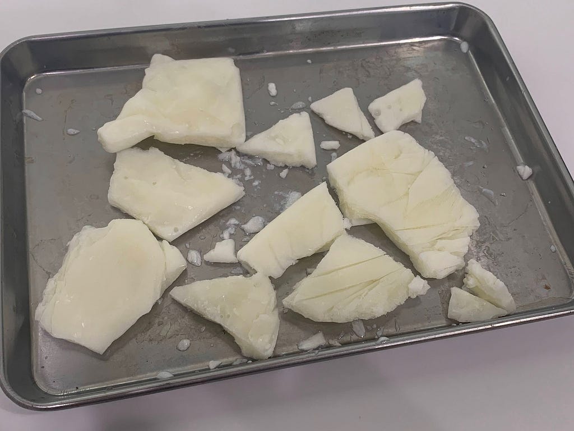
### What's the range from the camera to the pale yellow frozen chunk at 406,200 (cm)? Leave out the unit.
49.5

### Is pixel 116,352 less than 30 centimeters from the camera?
no

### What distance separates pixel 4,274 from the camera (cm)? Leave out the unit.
44.8

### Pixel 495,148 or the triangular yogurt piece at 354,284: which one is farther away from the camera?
pixel 495,148

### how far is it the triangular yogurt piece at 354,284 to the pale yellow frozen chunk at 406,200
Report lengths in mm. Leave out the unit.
80

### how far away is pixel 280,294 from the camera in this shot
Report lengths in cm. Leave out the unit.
47.5

